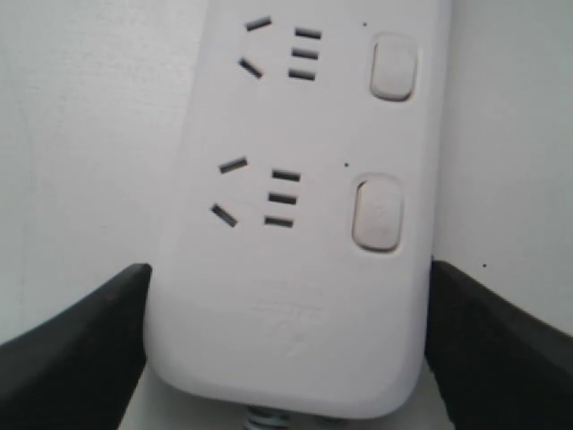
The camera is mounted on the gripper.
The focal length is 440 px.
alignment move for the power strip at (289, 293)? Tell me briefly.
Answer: You'd go 0.0 in to the left and 0.6 in up.
